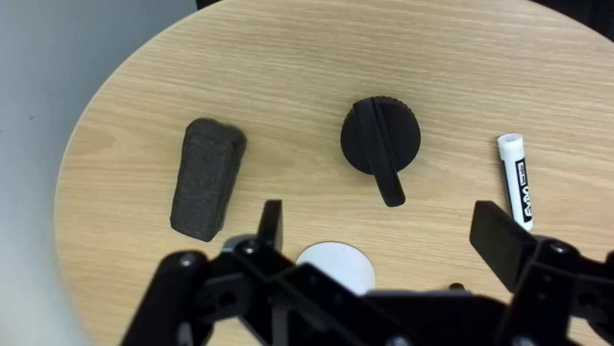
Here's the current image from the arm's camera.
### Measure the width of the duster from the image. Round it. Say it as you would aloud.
Five centimetres.

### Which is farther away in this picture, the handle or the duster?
The duster.

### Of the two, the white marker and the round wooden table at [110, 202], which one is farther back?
The round wooden table.

